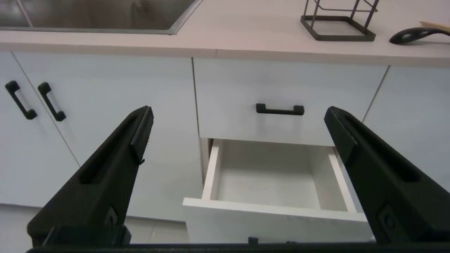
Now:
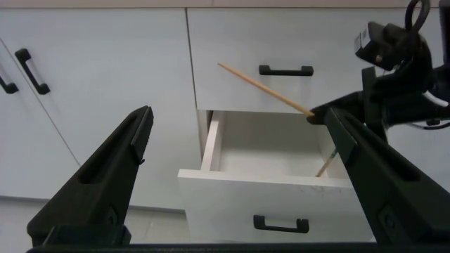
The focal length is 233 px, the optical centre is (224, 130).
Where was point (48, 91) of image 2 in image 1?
[65, 117]
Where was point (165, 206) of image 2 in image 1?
[167, 219]
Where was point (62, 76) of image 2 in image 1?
[78, 106]
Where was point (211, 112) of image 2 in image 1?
[212, 140]
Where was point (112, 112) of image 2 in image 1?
hidden
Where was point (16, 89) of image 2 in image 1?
[35, 115]
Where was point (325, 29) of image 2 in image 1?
[315, 77]
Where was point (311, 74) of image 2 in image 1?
[302, 113]
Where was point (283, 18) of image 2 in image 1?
[278, 68]
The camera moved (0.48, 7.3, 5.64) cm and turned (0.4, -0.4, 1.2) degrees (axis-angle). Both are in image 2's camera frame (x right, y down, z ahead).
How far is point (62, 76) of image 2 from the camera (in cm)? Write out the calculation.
Match in image 1: (78, 106)
Lens distortion: small
With the camera's turn undone = (78, 106) rotated by (-0.4, 0.4, -1.2) degrees = (80, 111)
Shift in y = 111 - 76 = 35 px
Pixels from centre = 111 - 130 = -19 px
Depth = (focal length × move down - pixels from centre × move ahead) / shift = (233 × 7.3 - (-19) × 5.64) / 35 = (1700.9 - (-107.16)) / 35 = 1808.06 / 35 = 51.7 cm
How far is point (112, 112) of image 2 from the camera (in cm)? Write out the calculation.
Match in image 1: hidden, so can't triangulate
Estimated depth ≈ 56.2 cm
